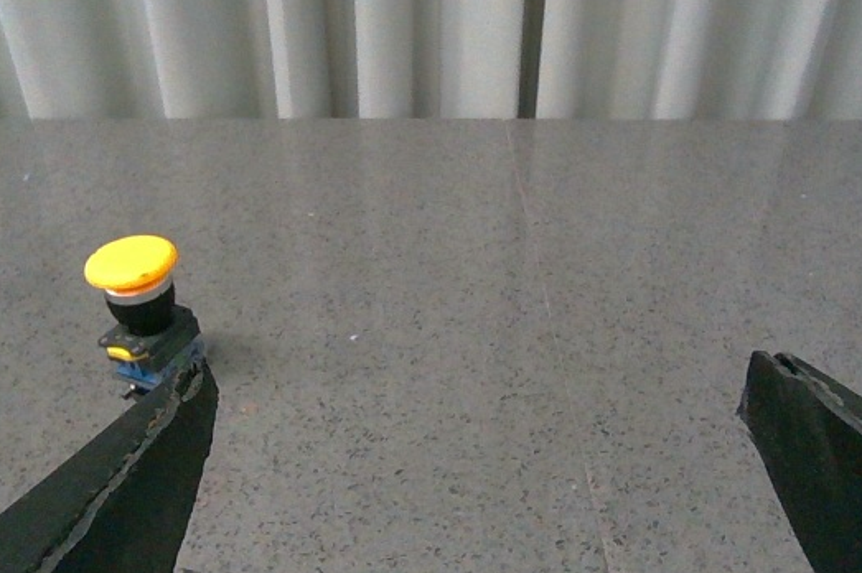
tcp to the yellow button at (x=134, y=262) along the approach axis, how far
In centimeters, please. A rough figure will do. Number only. 17
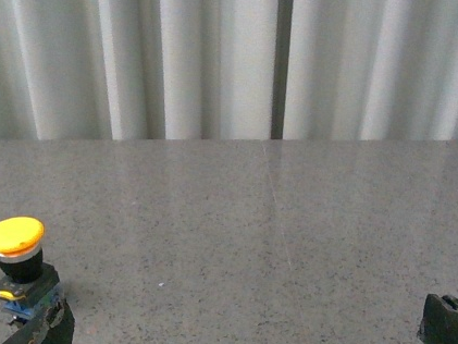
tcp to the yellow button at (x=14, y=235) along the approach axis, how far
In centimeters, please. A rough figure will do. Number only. 17
